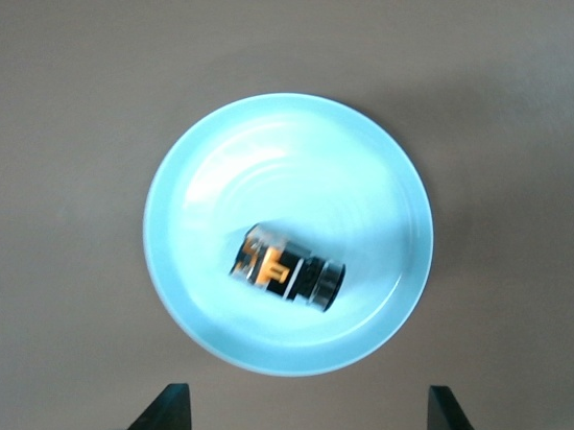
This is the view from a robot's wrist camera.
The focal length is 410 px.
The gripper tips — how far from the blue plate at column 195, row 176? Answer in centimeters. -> About 16.5 centimeters.
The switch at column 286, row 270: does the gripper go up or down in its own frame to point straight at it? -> Up.
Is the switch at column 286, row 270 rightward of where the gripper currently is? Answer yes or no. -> No.
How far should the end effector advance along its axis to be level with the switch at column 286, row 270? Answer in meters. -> About 0.082 meters.
